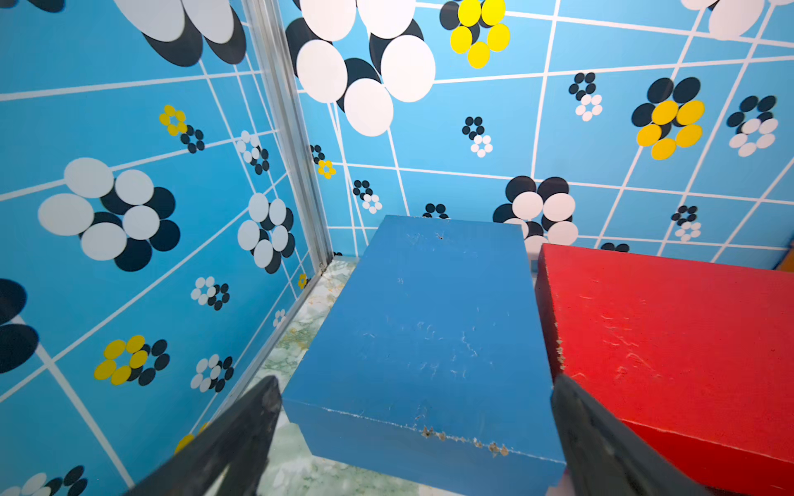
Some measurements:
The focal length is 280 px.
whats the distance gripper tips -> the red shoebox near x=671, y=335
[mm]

349 mm

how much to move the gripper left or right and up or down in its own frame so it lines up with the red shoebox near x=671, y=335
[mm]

right by 279 mm; down by 138 mm

